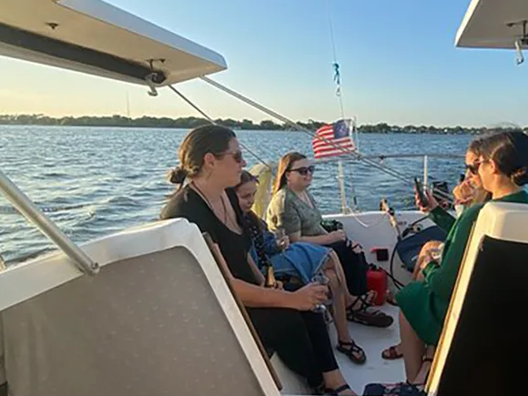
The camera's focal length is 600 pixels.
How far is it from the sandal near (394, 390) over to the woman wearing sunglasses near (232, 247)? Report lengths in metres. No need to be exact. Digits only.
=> 0.8
